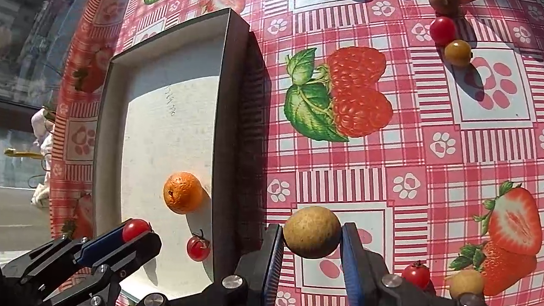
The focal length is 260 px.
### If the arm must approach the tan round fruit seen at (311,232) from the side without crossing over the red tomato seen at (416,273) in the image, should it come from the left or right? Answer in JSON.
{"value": "left"}

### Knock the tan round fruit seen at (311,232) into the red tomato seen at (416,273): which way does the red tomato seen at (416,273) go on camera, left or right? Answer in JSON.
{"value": "right"}

